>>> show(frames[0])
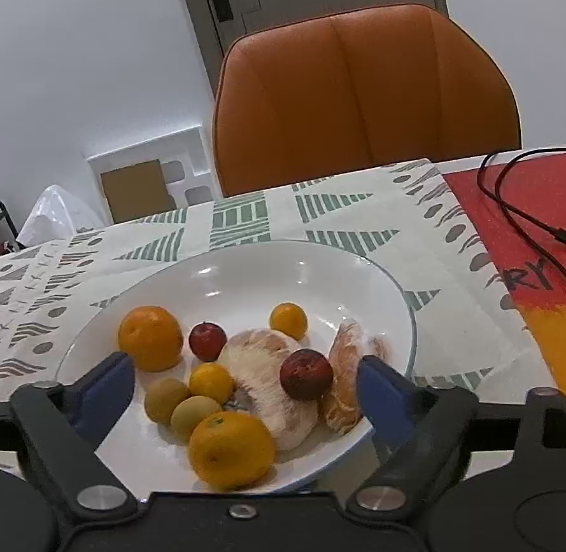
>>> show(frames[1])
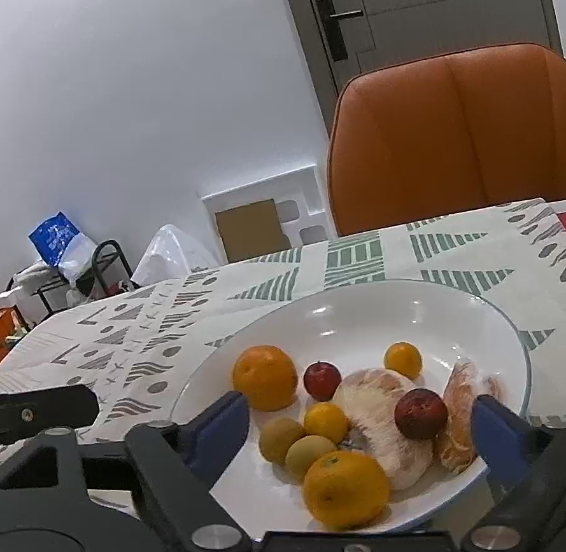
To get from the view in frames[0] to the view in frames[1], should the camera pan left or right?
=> left
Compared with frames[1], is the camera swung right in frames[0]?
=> yes
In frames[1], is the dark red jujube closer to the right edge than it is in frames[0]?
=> yes
